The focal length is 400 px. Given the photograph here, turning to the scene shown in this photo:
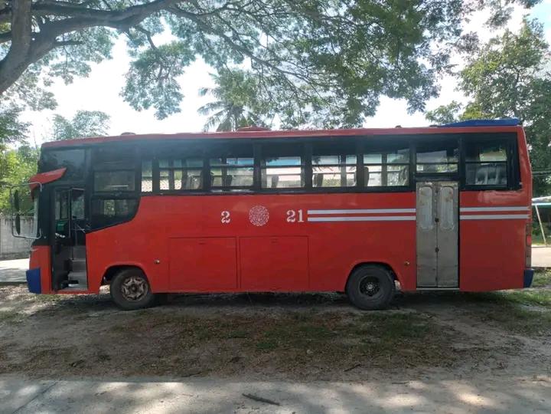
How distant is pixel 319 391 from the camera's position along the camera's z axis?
382 cm

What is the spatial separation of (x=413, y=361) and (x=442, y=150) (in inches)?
146

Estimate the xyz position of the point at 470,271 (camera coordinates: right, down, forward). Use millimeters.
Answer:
(3262, 1070, 6711)

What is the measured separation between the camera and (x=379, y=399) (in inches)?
144

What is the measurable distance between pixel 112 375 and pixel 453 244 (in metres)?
5.44

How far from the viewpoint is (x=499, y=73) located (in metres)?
22.1

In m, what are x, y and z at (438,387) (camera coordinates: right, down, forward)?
(1.58, 1.74, 3.87)

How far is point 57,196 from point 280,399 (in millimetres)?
5564

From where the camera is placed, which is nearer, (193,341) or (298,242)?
(193,341)

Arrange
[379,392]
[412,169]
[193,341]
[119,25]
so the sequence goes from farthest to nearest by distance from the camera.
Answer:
[119,25], [412,169], [193,341], [379,392]

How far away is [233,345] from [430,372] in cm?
237

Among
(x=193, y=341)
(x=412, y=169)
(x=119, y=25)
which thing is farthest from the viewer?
(x=119, y=25)

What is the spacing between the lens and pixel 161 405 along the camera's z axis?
3613 mm

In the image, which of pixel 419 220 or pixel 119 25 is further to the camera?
pixel 119 25

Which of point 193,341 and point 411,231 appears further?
point 411,231

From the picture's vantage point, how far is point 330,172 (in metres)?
6.82

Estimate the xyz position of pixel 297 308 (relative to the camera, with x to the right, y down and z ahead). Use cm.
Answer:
(38, 177, 701)

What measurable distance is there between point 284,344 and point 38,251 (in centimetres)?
473

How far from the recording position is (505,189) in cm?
662

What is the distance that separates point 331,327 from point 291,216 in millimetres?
1947

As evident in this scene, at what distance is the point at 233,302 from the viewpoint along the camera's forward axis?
7582mm

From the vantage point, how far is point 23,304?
307 inches

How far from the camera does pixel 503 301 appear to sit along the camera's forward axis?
7305mm
